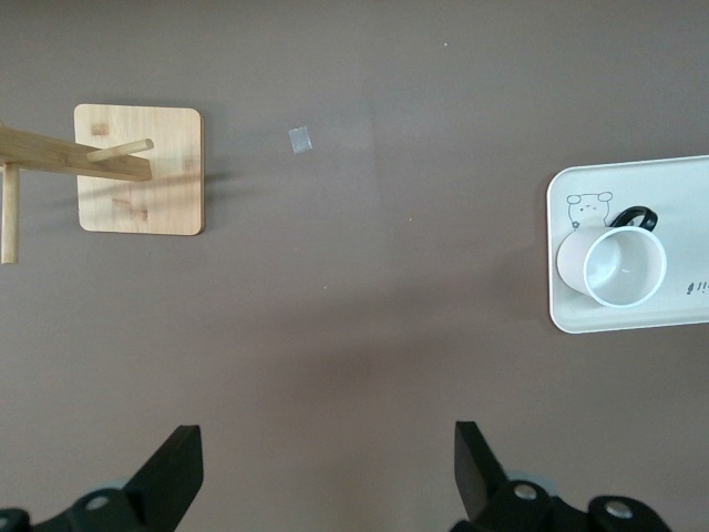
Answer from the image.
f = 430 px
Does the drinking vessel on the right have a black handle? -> Yes, its handle is black.
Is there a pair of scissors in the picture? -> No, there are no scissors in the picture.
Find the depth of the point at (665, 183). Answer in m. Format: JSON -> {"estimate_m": 0.552}
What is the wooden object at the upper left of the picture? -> It is a wooden stand with a square base and pegs, like a mug rack.
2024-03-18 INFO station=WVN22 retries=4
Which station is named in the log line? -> WVN22
